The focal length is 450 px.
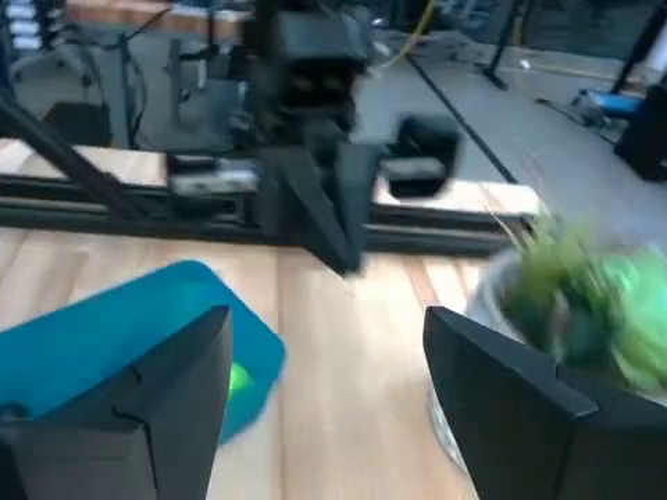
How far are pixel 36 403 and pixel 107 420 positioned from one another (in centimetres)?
31.9

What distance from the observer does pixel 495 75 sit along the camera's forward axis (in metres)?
4.092

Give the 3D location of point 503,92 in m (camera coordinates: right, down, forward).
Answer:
(1.408, -1.315, 3.861)

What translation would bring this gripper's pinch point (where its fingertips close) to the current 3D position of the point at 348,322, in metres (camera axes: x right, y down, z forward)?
(0.011, 0.049, 0.309)

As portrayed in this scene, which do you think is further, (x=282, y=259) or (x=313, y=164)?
(x=282, y=259)

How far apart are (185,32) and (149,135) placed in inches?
40.73

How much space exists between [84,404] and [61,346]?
0.958 ft

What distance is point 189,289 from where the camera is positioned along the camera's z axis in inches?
14.09

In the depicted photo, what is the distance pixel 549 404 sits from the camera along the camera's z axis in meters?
0.067

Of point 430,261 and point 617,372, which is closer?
point 617,372

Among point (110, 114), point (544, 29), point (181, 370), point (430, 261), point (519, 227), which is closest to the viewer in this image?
point (181, 370)

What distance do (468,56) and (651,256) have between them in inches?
178.75

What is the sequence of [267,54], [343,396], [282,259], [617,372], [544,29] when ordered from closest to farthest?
[617,372] → [267,54] → [343,396] → [282,259] → [544,29]

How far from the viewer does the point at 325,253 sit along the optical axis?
9.72 inches

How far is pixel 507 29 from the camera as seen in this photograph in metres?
4.097

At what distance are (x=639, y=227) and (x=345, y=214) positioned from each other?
263.3 cm

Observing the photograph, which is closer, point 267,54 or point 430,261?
point 267,54

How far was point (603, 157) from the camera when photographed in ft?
10.055

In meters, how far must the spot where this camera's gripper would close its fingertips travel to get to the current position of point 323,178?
0.169

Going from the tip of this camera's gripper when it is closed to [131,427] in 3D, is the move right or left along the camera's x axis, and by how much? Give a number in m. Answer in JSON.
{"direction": "left", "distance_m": 0.026}

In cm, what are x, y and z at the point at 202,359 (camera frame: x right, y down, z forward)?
(-2.2, 1.8, 7.5)

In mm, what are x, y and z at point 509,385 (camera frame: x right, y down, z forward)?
(29, 22, 77)

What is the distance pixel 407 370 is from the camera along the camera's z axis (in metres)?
0.389

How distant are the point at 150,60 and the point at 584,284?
286.8 centimetres

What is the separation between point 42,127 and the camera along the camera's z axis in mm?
383

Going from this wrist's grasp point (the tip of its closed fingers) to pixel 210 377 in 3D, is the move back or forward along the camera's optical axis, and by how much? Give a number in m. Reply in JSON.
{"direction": "back", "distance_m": 0.029}

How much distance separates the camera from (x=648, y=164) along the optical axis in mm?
2898
